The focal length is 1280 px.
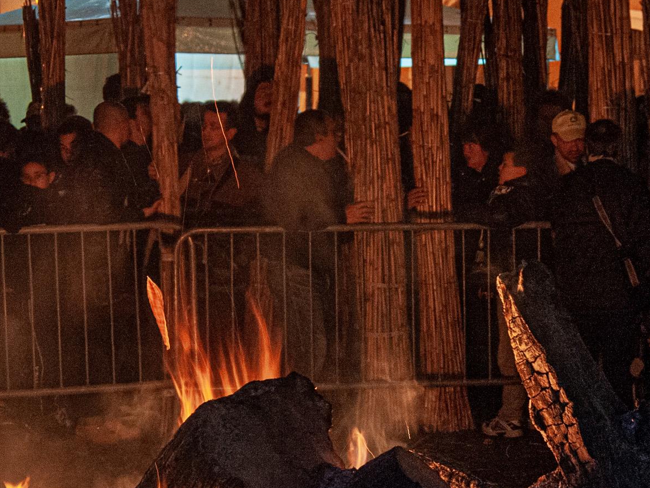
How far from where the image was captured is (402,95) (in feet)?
28.5

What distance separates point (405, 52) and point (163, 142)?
8573 millimetres

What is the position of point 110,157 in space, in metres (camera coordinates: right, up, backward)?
(-1.23, 0.50, -7.41)

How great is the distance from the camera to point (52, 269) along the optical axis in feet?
23.8

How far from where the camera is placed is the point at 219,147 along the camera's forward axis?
23.9ft

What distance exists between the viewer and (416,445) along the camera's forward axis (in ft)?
22.1

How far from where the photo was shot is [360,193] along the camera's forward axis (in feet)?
22.6

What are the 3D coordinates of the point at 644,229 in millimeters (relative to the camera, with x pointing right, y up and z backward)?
(1583, 72, -6270)

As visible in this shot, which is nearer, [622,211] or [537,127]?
[622,211]

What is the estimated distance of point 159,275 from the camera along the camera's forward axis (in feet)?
23.0

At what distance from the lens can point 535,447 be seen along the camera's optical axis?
6684mm

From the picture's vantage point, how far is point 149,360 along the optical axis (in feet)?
23.8

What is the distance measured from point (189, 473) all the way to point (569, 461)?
1274 mm

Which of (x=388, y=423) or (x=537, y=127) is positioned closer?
(x=388, y=423)

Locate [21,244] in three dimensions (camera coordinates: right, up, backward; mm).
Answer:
(-1697, -1, -7284)

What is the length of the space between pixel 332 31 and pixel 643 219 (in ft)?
9.62

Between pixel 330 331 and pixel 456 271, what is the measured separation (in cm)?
80

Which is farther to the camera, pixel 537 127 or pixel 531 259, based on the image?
pixel 537 127

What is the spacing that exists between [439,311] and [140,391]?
5.47ft

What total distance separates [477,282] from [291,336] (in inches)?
44.0

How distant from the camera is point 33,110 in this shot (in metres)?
11.1
